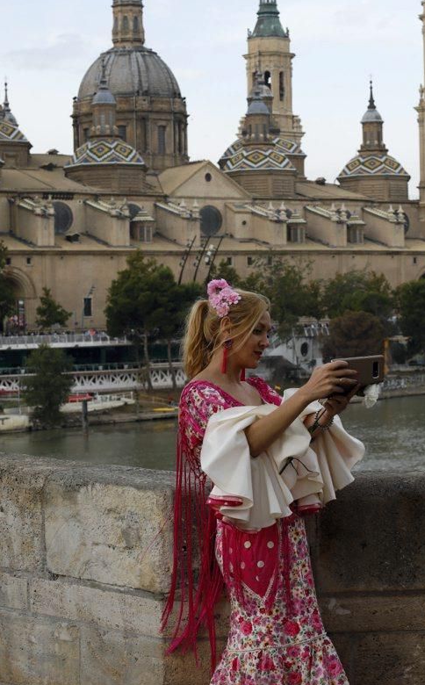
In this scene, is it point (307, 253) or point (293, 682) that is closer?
point (293, 682)

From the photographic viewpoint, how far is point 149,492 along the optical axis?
11.5ft

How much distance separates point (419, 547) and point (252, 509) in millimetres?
450

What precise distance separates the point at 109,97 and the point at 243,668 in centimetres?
6513

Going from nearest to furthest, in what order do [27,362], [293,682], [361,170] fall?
[293,682] < [27,362] < [361,170]

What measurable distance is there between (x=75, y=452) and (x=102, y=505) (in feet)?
109

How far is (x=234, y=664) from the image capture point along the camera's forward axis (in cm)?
325

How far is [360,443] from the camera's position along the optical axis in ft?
11.1

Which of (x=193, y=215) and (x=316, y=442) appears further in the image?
(x=193, y=215)

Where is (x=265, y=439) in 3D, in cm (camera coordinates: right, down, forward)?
(10, 18, 317)

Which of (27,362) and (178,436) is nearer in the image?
(178,436)

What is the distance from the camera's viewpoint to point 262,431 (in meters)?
3.16

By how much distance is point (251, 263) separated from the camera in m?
64.4

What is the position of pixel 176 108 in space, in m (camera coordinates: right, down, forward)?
(-1.53, -9.85, 73.01)

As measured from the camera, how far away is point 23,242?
58.5 meters

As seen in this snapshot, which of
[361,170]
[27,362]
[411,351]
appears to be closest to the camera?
[27,362]

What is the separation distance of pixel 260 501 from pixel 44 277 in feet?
180

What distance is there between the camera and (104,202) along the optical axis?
62426 mm

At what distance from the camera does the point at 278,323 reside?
5567cm

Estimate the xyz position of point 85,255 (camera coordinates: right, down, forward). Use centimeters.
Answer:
(-433, -295, 5918)

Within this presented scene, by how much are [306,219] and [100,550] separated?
66926 millimetres

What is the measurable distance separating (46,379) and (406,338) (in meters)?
20.2

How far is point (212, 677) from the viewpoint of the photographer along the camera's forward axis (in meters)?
3.32
